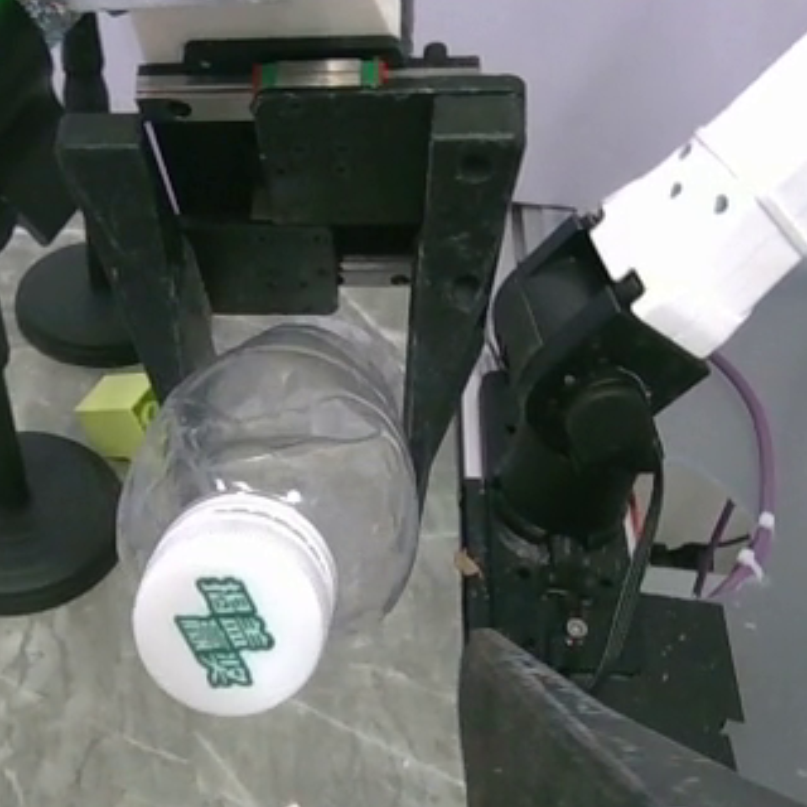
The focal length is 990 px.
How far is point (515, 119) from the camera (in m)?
0.209
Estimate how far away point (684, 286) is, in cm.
37.3
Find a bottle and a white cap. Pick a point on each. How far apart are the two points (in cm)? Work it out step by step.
Bottle: at (271, 495), depth ~ 15.8 cm
White cap: at (235, 591), depth ~ 14.2 cm
Difference across the image ~ 1.5 cm
Depth difference = 15.8 - 14.2 = 1.6 cm
Total distance = sqrt(difference across the image**2 + depth difference**2) = sqrt(1.5**2 + 1.6**2) = 2.2 cm
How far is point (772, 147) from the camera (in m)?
0.350
